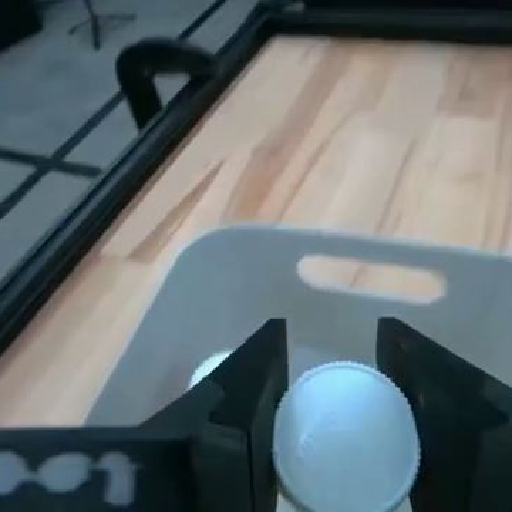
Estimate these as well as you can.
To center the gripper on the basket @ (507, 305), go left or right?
Right.
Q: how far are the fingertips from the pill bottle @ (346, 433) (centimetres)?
approx 3.5 centimetres
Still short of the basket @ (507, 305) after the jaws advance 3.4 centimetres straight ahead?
Yes
